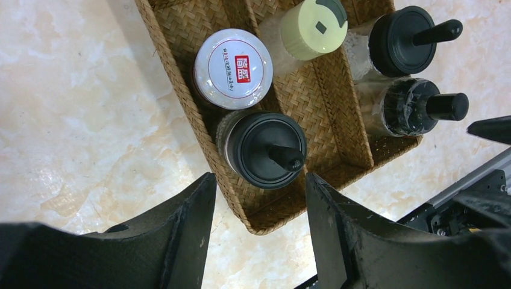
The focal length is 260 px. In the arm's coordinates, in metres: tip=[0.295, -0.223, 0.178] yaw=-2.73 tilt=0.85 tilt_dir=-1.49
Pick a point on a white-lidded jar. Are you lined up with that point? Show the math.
White-lidded jar: pixel (233, 67)
Spot straight below the gripper: (235, 164)
Gap right in the image ≈ 0.001 m
Gap up in the image ≈ 0.074 m
Image right, in the arm's axes = (cos(yaw), sin(yaw)) = (cos(-2.73), sin(-2.73)) = (-0.916, -0.400)
Image up, in the arm's axes = (-sin(yaw), cos(yaw)) = (0.400, -0.916)
Move = gap right · image right + gap up · image up = 0.001 · (-0.916, -0.400) + 0.074 · (0.400, -0.916) = (0.029, -0.068) m
New position = tip + move = (0.295, -0.223) + (0.029, -0.068) = (0.324, -0.291) m
Distance to move = √(0.029² + (-0.068)²) = 0.074 m
Lined up (within 0.02 m)? 0.074 ≥ 0.02, so no
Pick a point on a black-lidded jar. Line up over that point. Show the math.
Black-lidded jar: pixel (261, 141)
Spot straight below the gripper: (235, 164)
Gap right in the image ≈ 0.020 m
Gap up in the image ≈ 0.018 m
Image right, in the arm's axes = (cos(yaw), sin(yaw)) = (cos(-2.73), sin(-2.73)) = (-0.916, -0.400)
Image up, in the arm's axes = (-sin(yaw), cos(yaw)) = (0.400, -0.916)
Move = gap right · image right + gap up · image up = 0.020 · (-0.916, -0.400) + 0.018 · (0.400, -0.916) = (-0.011, -0.024) m
New position = tip + move = (0.295, -0.223) + (-0.011, -0.024) = (0.284, -0.247) m
Distance to move = √((-0.011)² + (-0.024)²) = 0.026 m
Lined up to begin with (within 0.02 m)? 0.026 ≥ 0.02, so no
